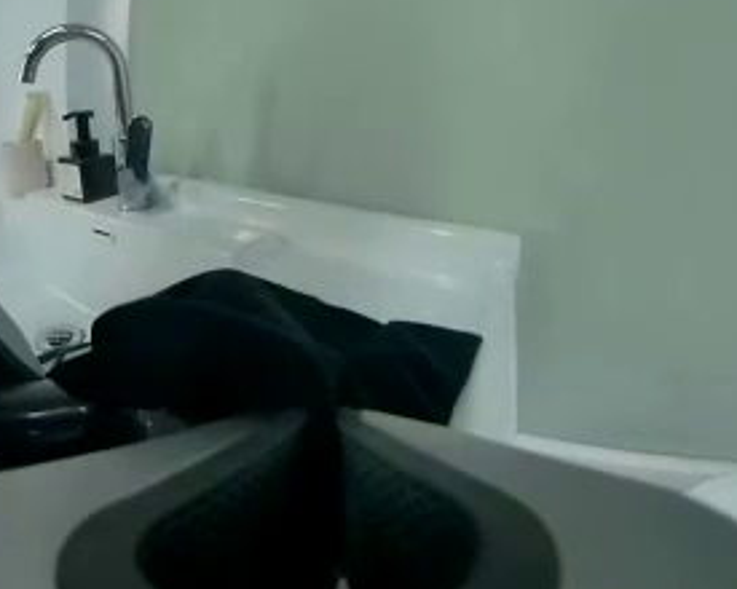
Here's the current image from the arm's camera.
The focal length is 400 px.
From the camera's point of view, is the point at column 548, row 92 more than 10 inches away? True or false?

true

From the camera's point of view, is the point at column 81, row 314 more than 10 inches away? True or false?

true

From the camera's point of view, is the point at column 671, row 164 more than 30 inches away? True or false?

false

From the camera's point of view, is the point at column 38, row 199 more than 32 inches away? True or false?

false

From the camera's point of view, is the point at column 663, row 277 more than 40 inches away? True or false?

false

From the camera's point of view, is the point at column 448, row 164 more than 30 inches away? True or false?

false

